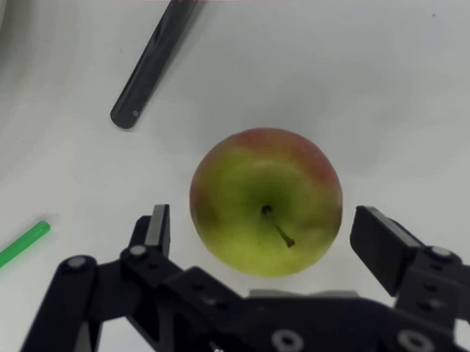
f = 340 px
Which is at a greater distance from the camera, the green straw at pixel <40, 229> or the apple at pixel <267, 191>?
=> The green straw.
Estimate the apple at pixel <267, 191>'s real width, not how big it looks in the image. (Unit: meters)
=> 0.064 meters.
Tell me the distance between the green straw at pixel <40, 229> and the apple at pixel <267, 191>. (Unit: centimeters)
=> 14.9 centimeters.
